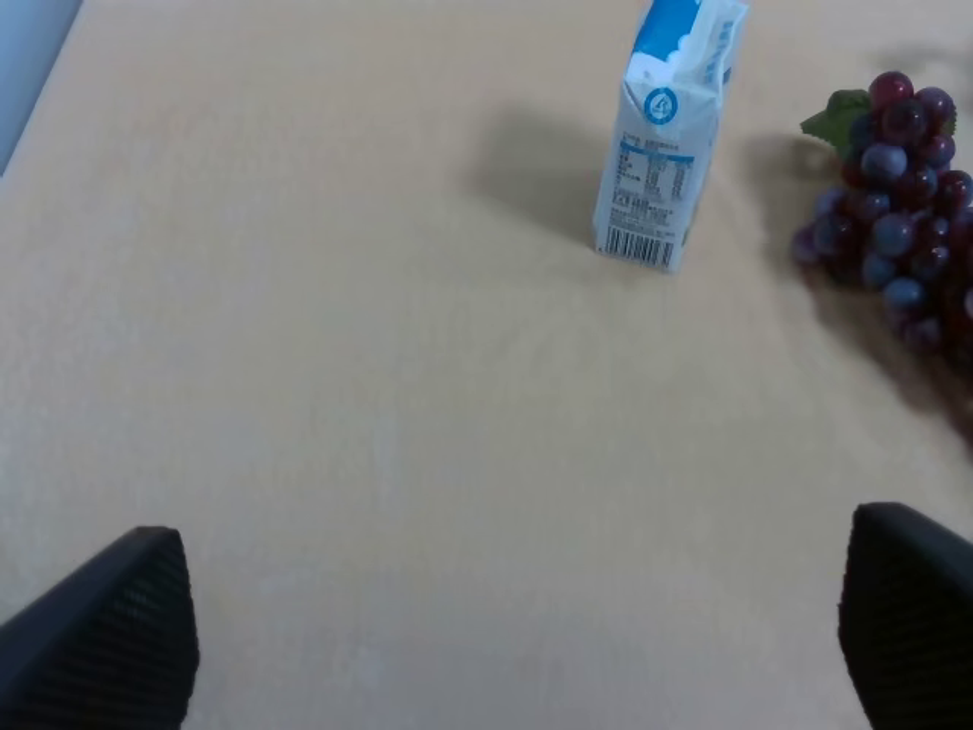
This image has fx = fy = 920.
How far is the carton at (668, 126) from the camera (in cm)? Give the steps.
Physical span ≈ 4.2 cm
Opposite edges: (617, 114), (716, 138)
Span in pixels = √((716 - 617)² + (138 - 114)²) = 102 px
Distance = focal length × physical span / span in pixels = 920 × 4.2 / 102 = 37.9 cm
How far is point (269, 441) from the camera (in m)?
0.403
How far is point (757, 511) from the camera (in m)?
0.388
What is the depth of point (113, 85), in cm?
51.4
